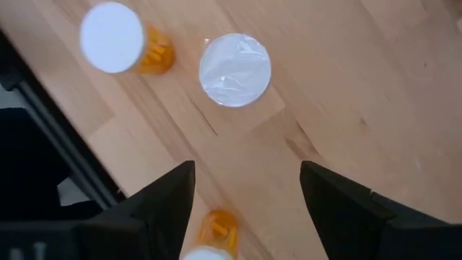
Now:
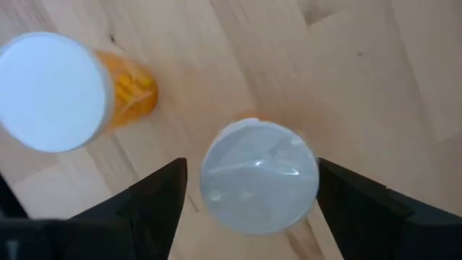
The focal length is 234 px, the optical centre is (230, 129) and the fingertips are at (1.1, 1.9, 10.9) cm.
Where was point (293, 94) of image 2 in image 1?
[269, 27]
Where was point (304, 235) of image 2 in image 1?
[302, 140]
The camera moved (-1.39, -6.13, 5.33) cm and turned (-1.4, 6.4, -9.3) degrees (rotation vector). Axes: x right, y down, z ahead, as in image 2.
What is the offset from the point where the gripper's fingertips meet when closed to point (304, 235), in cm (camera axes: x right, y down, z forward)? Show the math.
In image 1: (302, 140)
Lens distortion: small
Without the rotation = (302, 140) rotated by (1.4, -6.4, 9.3) degrees = (272, 143)
Parallax in y = 143 − 235 = -92 px
Pixels from centre = 143 − 129 = 14 px
Depth = (focal length × move down − pixels from centre × move ahead) / parallax = (234 × (-6.13) − 14 × 5.33) / (-92) = (-1434.42 − 74.62) / (-92) = -1509.04 / (-92) = 16.4 cm
Right of the camera = (x − centre x) × depth / focal length = (304 − 230) × 16.4 / 234 = 5.2 cm
Down from the camera = (y − centre y) × depth / focal length = (235 − 129) × 16.4 / 234 = 7.4 cm
Offset = (right, down, depth) − fingertips = (5.2, 7.4, 16.4) − (1.1, 1.9, 10.9) = (4.1, 5.5, 5.5) cm
Between the fingers? no
